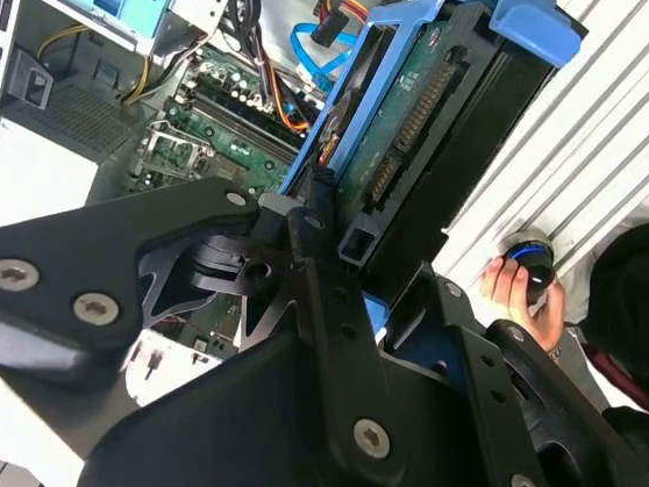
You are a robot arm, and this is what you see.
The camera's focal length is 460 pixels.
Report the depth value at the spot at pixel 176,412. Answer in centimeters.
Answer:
around 6.2 cm
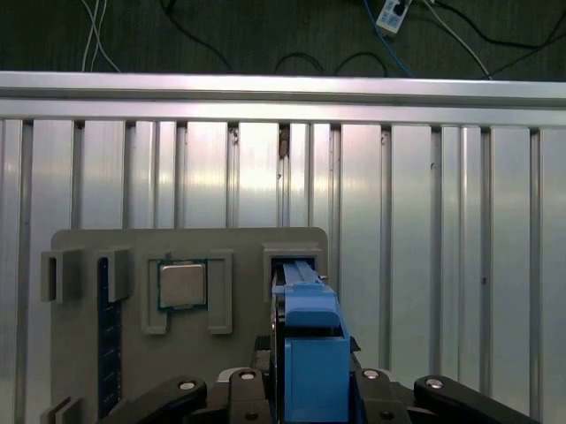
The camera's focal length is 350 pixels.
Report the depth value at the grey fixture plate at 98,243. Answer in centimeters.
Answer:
around 26.1 cm
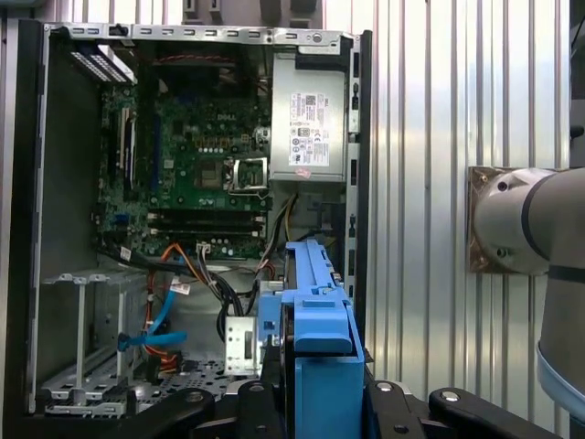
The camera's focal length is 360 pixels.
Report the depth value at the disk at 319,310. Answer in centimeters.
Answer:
around 12.6 cm
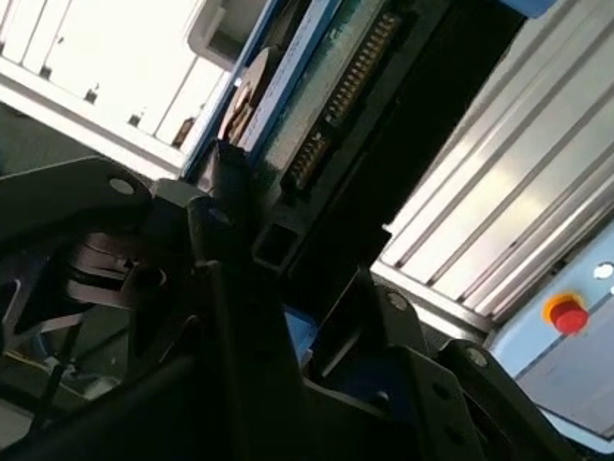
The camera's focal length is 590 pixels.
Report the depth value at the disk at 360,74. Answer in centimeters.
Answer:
around 11.4 cm
